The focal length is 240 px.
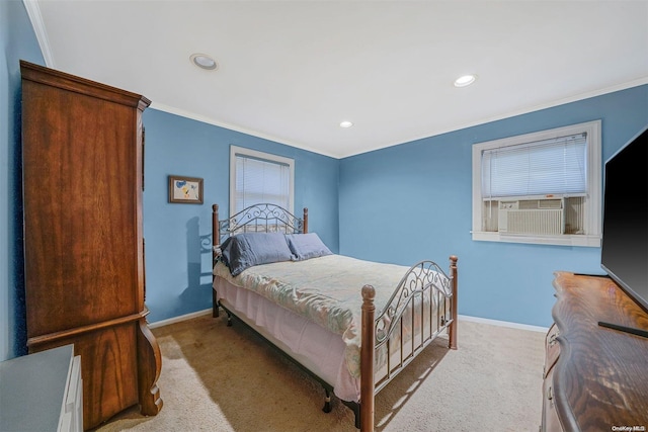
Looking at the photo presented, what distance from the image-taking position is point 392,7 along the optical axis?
1372 mm

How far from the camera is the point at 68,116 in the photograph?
4.09 feet

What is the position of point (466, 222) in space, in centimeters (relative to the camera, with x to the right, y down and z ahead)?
(185, 8, 306)

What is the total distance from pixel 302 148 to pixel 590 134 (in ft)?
11.4

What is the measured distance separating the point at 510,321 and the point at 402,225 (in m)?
1.71

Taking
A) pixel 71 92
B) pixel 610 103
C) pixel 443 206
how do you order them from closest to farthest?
pixel 71 92 → pixel 610 103 → pixel 443 206

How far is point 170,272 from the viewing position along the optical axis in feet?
9.03

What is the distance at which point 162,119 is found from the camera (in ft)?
8.82

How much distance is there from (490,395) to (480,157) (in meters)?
2.49

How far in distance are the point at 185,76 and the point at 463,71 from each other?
239 cm

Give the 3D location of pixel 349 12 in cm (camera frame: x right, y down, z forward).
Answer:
(15, -122, 141)

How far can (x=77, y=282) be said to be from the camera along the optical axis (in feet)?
4.15

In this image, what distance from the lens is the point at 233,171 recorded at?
325 cm

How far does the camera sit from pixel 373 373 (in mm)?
1282

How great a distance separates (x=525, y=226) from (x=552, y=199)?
36cm

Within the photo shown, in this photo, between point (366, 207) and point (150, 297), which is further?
point (366, 207)

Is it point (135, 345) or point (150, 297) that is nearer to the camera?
point (135, 345)

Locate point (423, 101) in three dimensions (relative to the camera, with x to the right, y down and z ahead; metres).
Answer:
(1.06, -1.21, 2.49)

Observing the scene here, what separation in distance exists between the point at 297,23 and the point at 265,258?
2150 millimetres

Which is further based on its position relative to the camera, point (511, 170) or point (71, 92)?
point (511, 170)

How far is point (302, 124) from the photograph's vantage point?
318 cm

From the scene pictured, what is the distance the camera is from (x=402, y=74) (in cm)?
202

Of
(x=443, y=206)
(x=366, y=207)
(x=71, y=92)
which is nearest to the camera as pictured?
(x=71, y=92)
